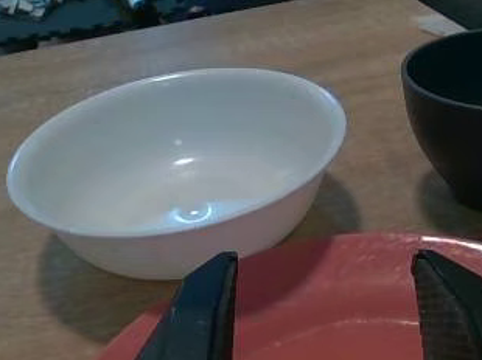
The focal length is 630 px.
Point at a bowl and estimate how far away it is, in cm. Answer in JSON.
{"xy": [168, 171], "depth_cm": 33.2}
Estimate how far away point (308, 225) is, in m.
0.304
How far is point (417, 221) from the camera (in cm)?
29.5
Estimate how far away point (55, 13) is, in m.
1.507
